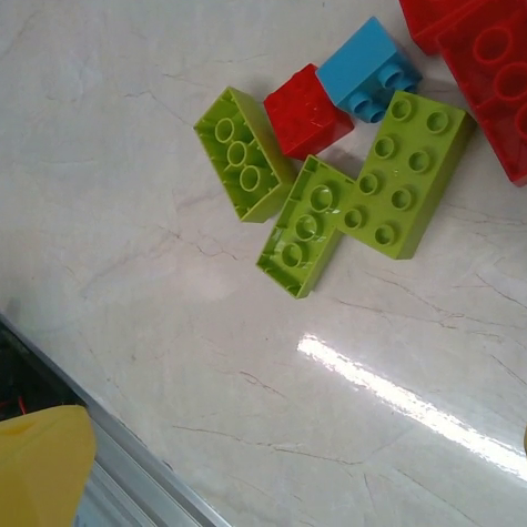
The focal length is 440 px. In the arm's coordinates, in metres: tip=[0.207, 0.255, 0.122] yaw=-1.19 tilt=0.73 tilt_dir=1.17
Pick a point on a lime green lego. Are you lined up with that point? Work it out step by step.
Lime green lego: pixel (235, 133)
Spot straight below the gripper: (447, 347)
Error right in the picture ≈ -0.099 m
Error up in the picture ≈ 0.105 m
Picture right, in the arm's axes = (cos(yaw), sin(yaw)) = (cos(-1.19), sin(-1.19)) = (0.372, -0.928)
Picture up, in the arm's axes = (-sin(yaw), cos(yaw)) = (0.928, 0.372)
Move = error right × picture right + error up × picture up = -0.099 × (0.372, -0.928) + 0.105 × (0.928, 0.372) = (0.061, 0.131) m
New position = tip + move = (0.207, 0.255) + (0.061, 0.131) = (0.268, 0.386) m
Distance to move = √(0.061² + 0.131²) = 0.145 m
Lined up (within 0.02 m)? 0.145 ≥ 0.02, so no
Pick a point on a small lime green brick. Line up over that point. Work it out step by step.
Small lime green brick: pixel (304, 237)
Spot straight below the gripper: (447, 347)
Error right in the picture ≈ -0.065 m
Error up in the picture ≈ 0.050 m
Picture right, in the arm's axes = (cos(yaw), sin(yaw)) = (cos(-1.19), sin(-1.19)) = (0.372, -0.928)
Picture up, in the arm's axes = (-sin(yaw), cos(yaw)) = (0.928, 0.372)
Move = error right × picture right + error up × picture up = -0.065 × (0.372, -0.928) + 0.050 × (0.928, 0.372) = (0.022, 0.079) m
New position = tip + move = (0.207, 0.255) + (0.022, 0.079) = (0.229, 0.334) m
Distance to move = √(0.022² + 0.079²) = 0.082 m
Lined up before the move (within 0.02 m)? 0.082 ≥ 0.02, so no
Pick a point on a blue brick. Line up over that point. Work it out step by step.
Blue brick: pixel (362, 77)
Spot straight below the gripper: (447, 347)
Error right in the picture ≈ -0.022 m
Error up in the picture ≈ 0.110 m
Picture right, in the arm's axes = (cos(yaw), sin(yaw)) = (cos(-1.19), sin(-1.19)) = (0.372, -0.928)
Picture up, in the arm's axes = (-sin(yaw), cos(yaw)) = (0.928, 0.372)
Move = error right × picture right + error up × picture up = -0.022 × (0.372, -0.928) + 0.110 × (0.928, 0.372) = (0.094, 0.061) m
New position = tip + move = (0.207, 0.255) + (0.094, 0.061) = (0.301, 0.316) m
Distance to move = √(0.094² + 0.061²) = 0.112 m
Lined up before the move (within 0.02 m)? 0.112 ≥ 0.02, so no
